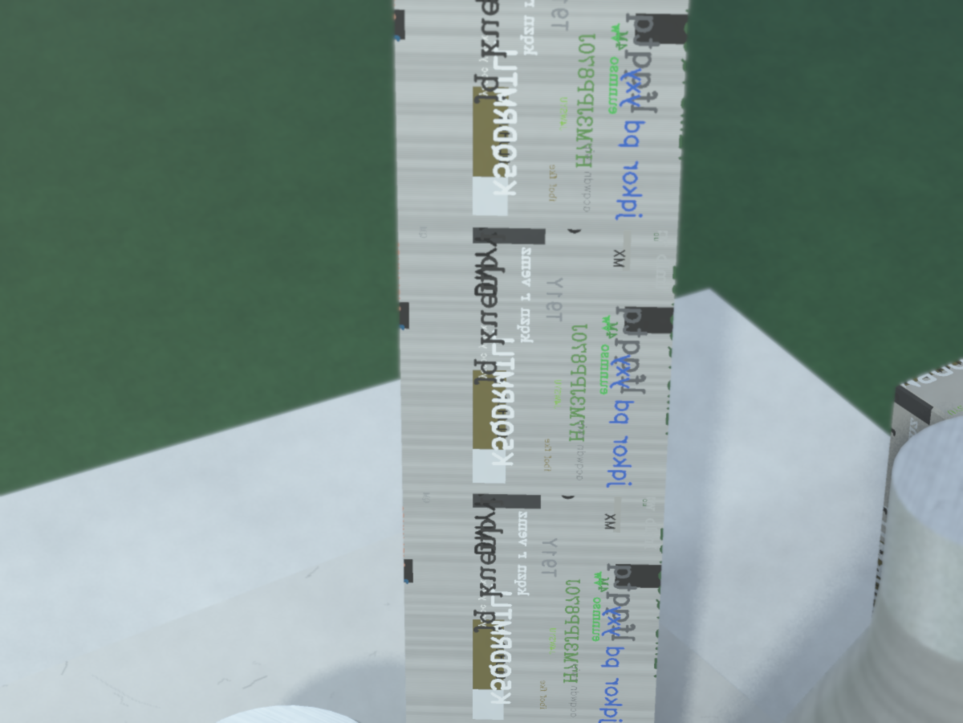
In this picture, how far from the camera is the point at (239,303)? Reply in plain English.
I'd say 96.5 in.

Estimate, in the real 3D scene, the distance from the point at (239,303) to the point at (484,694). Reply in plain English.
approx 76.5 in

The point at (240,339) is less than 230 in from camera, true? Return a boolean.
True

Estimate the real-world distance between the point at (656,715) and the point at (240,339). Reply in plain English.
Estimated: 66.0 in.

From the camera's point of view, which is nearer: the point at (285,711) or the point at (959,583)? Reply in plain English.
The point at (959,583) is nearer the lens.

